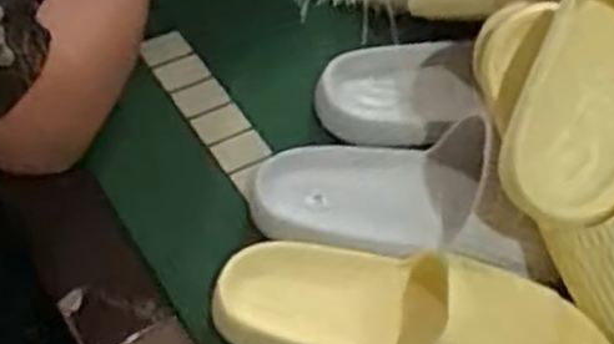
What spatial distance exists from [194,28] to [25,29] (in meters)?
0.243

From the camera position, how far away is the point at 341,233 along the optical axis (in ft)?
1.981

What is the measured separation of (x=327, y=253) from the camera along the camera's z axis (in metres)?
0.593

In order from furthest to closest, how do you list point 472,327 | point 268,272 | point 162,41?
point 162,41 > point 268,272 > point 472,327

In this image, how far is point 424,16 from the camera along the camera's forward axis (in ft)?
2.349

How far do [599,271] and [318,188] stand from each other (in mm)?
195

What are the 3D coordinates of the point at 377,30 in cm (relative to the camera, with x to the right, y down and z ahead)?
(5.9, -11.6, 77.0)

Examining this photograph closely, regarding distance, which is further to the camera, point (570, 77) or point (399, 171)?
point (399, 171)

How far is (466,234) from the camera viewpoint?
58.4 centimetres

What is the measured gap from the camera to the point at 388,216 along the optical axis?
1.997 feet

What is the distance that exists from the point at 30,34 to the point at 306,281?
0.223 meters

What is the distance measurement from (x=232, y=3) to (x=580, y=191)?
380 millimetres

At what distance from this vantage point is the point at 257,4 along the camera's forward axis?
802 millimetres

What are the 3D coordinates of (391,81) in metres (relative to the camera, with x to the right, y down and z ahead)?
(0.064, -0.068, 0.702)

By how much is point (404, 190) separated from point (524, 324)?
0.136m

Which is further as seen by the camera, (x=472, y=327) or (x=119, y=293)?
(x=119, y=293)

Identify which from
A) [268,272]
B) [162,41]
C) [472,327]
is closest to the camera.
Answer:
[472,327]

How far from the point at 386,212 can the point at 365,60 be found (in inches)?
5.70

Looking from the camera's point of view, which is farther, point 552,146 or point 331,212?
point 331,212

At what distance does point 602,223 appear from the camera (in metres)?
0.518

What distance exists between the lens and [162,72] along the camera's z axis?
70.7 cm

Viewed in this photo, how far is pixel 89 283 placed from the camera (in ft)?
1.936

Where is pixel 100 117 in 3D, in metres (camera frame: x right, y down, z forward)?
(-0.135, -0.035, 0.615)
